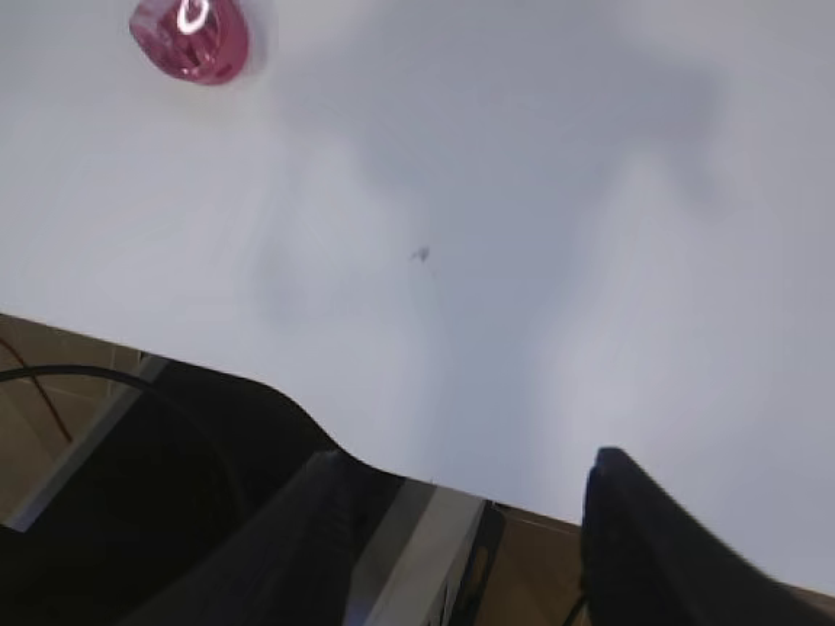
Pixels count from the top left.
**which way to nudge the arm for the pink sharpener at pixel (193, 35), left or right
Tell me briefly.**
Left, as far as I can tell.

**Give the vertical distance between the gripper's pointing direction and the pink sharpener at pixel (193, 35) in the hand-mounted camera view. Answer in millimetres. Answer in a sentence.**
Offset is 59 millimetres up.

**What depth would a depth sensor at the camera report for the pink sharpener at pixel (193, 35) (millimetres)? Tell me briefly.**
Approximately 270 millimetres.

